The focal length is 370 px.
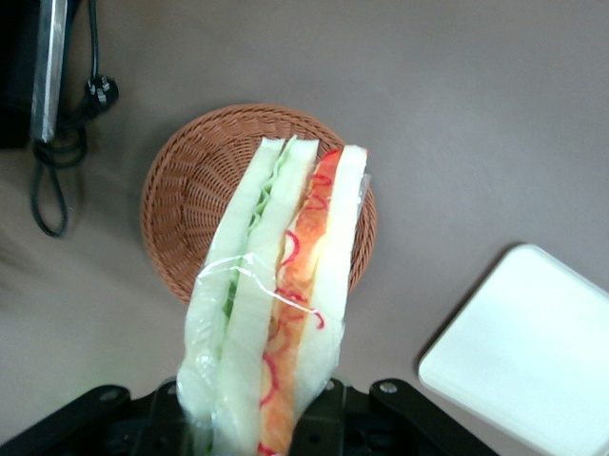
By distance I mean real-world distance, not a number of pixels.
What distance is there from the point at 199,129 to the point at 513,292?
496mm

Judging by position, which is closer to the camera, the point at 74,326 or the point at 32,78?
the point at 32,78

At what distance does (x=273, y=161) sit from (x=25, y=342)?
60.4cm

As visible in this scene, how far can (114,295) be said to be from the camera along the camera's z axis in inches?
21.52

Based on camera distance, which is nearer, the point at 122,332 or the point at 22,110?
the point at 22,110

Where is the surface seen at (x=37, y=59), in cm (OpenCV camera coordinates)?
(-27.3, -17.6, 37.2)

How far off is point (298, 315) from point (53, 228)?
529 mm

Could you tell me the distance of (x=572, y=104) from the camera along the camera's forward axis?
482mm

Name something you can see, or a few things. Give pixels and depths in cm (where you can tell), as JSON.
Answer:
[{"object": "reddish-brown wicker basket", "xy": [190, 199], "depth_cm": 49.8}, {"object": "clear-wrapped sandwich", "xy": [276, 294]}, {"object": "cable", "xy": [57, 161]}, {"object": "cream-beige tray", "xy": [534, 351], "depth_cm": 57.4}]

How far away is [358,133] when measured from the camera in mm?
489

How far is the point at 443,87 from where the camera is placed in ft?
1.559

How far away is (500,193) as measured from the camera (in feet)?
1.678

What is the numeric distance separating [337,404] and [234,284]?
0.054m

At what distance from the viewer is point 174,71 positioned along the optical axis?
467 millimetres

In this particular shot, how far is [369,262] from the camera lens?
536 millimetres

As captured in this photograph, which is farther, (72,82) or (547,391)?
(547,391)

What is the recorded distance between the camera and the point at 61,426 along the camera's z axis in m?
0.093

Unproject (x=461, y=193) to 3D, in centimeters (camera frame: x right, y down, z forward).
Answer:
(21.5, -5.5, 51.1)
